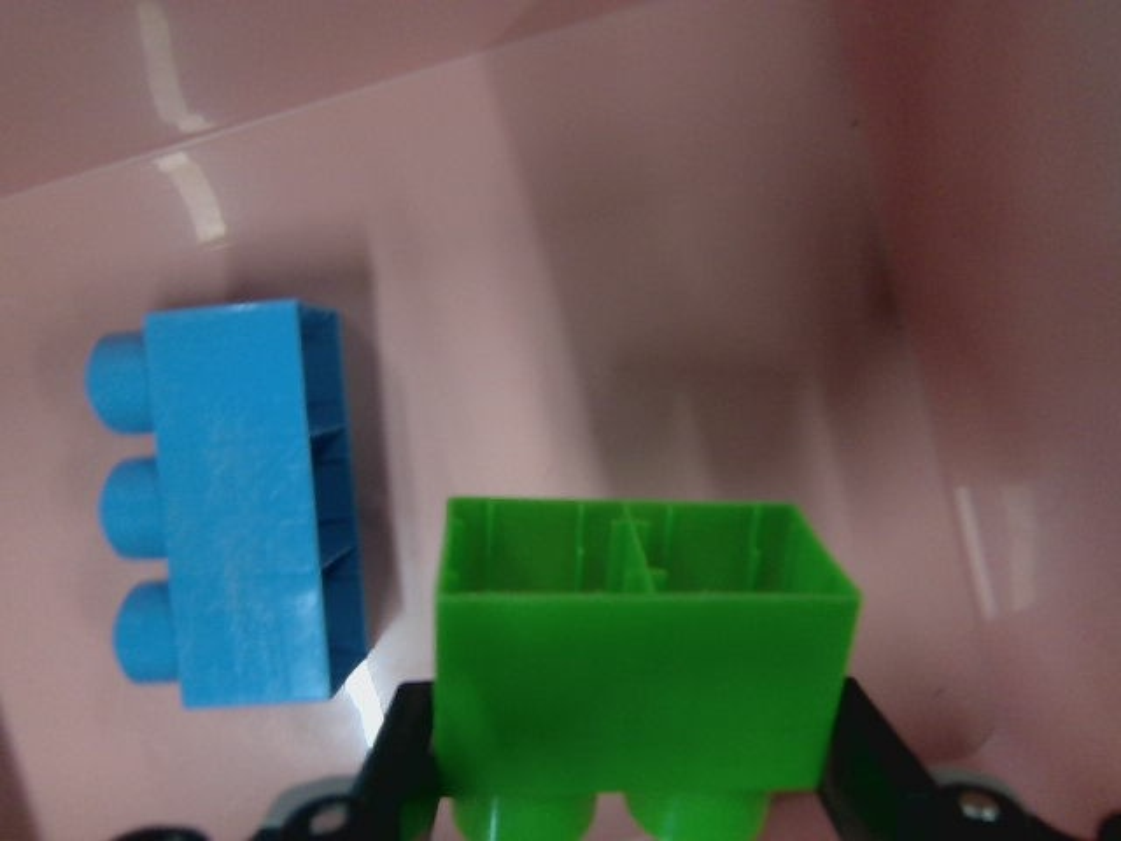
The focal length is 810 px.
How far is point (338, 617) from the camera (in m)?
0.21
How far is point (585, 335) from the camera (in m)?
0.22
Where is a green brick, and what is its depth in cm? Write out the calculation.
Location: (640, 657)
Endpoints: (437, 668), (845, 676)
Apparent size = √((845 − 437)² + (676 − 668)²) = 408 px
Actual size ≈ 6.5 cm
Distance from the camera = focal length × actual size ÷ apparent size = 810 × 6.5 ÷ 408 = 12.9 cm
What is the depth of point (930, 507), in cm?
22.5
